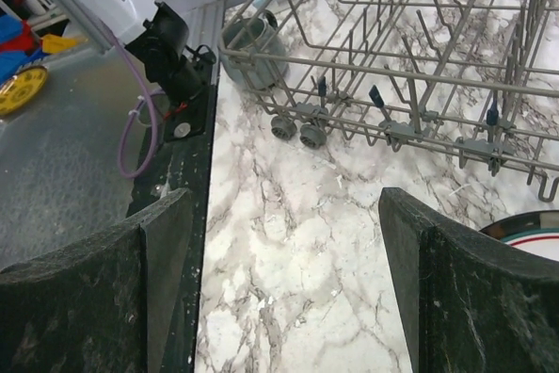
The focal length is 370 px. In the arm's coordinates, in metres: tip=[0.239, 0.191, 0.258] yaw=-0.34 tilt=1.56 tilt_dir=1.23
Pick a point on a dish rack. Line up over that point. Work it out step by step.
Dish rack: pixel (425, 62)
Going straight down, the gripper lands at: (372, 331)
Error right in the picture ≈ 0.119 m
Error up in the picture ≈ 0.330 m
Picture right, in the arm's axes = (cos(yaw), sin(yaw)) = (cos(-0.34), sin(-0.34)) = (0.943, -0.333)
Picture up, in the arm's axes = (-sin(yaw), cos(yaw)) = (0.333, 0.943)
Move = error right × picture right + error up × picture up = 0.119 × (0.943, -0.333) + 0.330 × (0.333, 0.943) = (0.222, 0.272) m
New position = tip + move = (0.239, 0.191) + (0.222, 0.272) = (0.461, 0.463) m
Distance to move = √(0.222² + 0.272²) = 0.351 m
Lined up before the move (within 0.02 m)? 0.351 ≥ 0.02, so no
